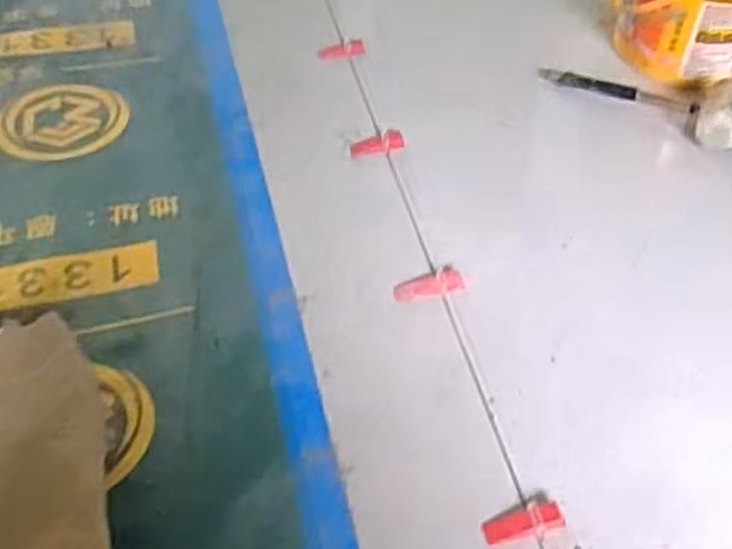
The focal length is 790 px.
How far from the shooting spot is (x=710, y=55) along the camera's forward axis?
110.7 centimetres

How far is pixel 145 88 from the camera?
115.8 cm

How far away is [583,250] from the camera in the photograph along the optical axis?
92.1 cm

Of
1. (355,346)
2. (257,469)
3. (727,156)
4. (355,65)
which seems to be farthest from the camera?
(355,65)

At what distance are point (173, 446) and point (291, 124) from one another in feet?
1.626

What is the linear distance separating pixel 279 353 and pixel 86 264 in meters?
0.260

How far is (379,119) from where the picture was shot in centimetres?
111.4

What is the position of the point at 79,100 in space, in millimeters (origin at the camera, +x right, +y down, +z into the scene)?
(-399, -249, 1142)

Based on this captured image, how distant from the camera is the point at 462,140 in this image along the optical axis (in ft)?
3.614

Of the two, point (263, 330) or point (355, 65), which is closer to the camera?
point (263, 330)

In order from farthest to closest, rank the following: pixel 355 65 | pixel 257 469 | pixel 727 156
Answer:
pixel 355 65 → pixel 727 156 → pixel 257 469

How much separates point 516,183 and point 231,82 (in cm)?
44.6

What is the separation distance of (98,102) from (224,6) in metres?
0.273

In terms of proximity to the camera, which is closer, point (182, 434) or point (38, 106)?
point (182, 434)

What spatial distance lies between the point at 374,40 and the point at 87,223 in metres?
0.546

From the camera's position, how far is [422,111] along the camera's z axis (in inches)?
45.16

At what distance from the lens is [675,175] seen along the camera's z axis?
101.3cm

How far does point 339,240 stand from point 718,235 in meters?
0.461

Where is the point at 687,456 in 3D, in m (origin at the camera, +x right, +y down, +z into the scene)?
(0.321, 0.180, 0.766)

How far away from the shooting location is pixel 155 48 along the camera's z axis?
1220 millimetres

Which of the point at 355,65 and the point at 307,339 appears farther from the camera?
the point at 355,65

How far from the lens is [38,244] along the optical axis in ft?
3.161

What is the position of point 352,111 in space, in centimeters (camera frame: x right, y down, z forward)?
(-1.6, -23.6, 112.2)
